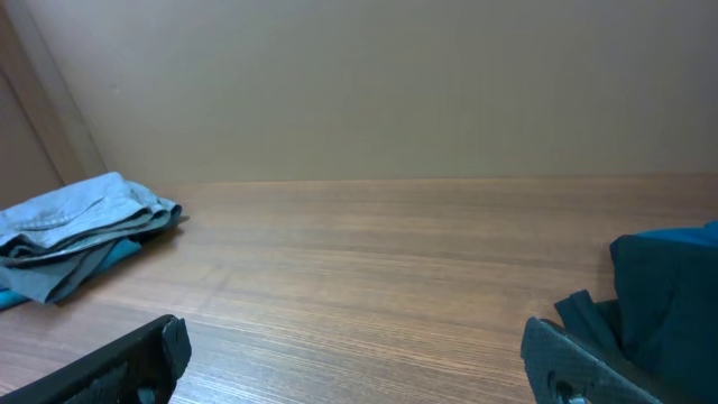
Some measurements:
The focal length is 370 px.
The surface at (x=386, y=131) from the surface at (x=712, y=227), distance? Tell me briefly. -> The surface at (x=386, y=131) and the surface at (x=712, y=227) are 42.4 cm apart.
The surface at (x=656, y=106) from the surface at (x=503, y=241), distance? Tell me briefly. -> The surface at (x=656, y=106) and the surface at (x=503, y=241) are 27.7 cm apart.
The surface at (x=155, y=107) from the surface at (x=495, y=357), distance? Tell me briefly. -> The surface at (x=155, y=107) and the surface at (x=495, y=357) are 80.7 cm apart.
